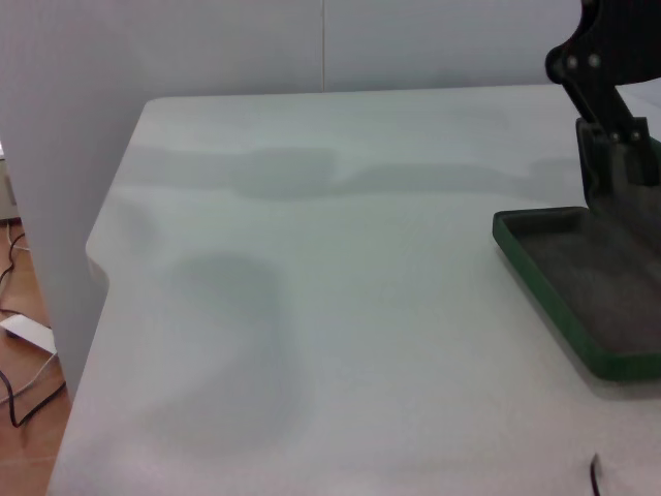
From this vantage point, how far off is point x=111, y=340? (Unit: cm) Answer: 33.4 cm
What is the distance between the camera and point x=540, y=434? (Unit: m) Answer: 0.289 m
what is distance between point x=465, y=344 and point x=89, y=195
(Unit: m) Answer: 0.603 m
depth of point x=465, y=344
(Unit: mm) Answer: 344 mm
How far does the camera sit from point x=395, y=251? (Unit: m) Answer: 0.427 m
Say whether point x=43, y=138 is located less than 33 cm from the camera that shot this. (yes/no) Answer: No
